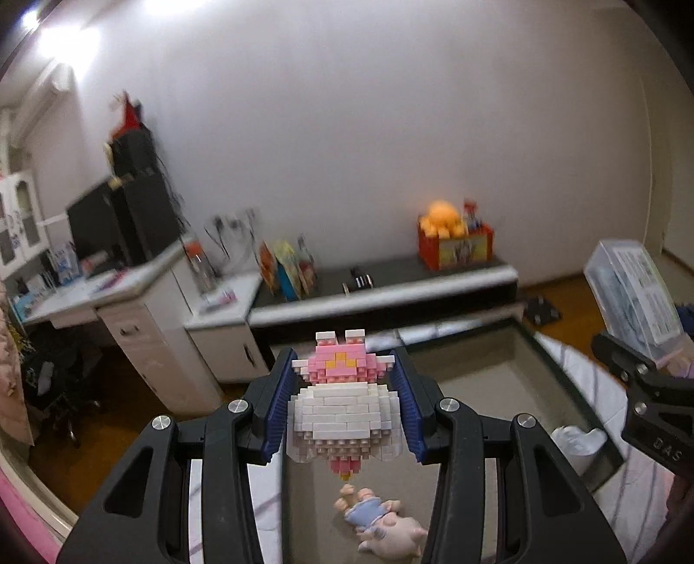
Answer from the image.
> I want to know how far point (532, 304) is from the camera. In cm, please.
134.1 cm, roughly.
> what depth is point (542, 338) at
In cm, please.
Estimated at 29.6 cm.
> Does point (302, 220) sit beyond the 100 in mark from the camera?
no
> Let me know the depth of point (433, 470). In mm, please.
That's 191 mm.
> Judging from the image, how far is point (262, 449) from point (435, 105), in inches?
roughly 52.7 in
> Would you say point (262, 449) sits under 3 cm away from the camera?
no
